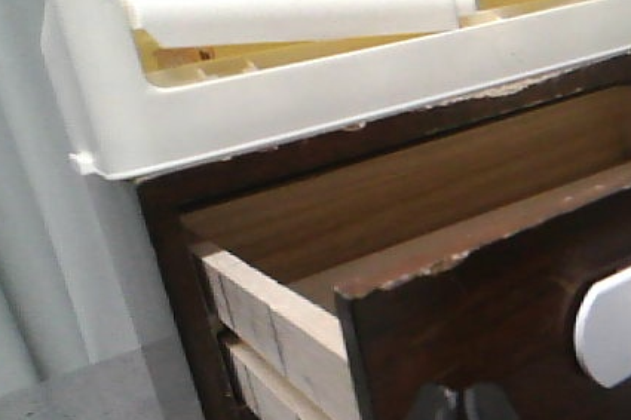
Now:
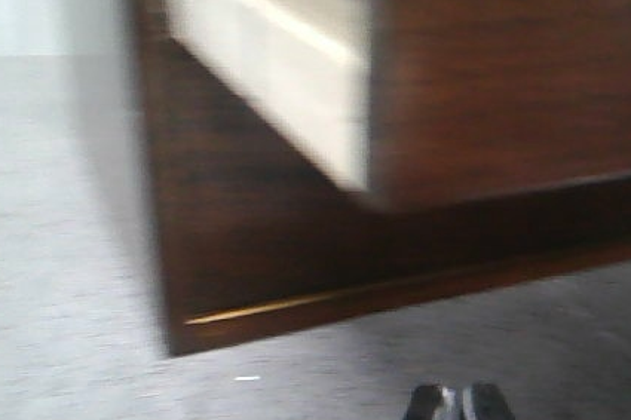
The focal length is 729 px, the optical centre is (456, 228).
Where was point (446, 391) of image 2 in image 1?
on the gripper
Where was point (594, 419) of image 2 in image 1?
out of view
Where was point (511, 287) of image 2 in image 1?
out of view
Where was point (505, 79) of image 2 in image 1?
out of view
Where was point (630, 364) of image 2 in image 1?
out of view
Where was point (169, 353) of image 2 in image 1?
out of view
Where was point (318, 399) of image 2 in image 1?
out of view
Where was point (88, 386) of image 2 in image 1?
out of view
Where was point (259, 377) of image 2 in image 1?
out of view
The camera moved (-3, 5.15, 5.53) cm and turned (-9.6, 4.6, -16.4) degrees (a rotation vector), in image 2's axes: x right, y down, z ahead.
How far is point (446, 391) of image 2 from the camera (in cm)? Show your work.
In image 1: it moves with the camera, so can't triangulate
Depth by eye ≈ 10.8 cm
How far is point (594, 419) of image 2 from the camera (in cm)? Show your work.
In image 1: out of view, so can't triangulate
Depth by eye ≈ 26.3 cm
